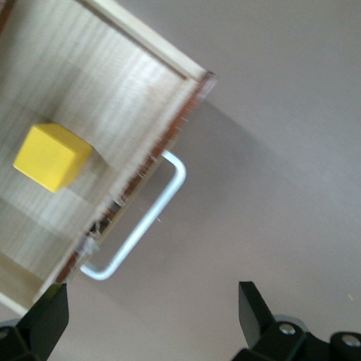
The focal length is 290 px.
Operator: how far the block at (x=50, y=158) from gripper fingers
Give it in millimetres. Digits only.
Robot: 175
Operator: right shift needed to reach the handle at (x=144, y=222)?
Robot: no
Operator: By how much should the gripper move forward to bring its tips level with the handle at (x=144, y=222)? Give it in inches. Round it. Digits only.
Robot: 6
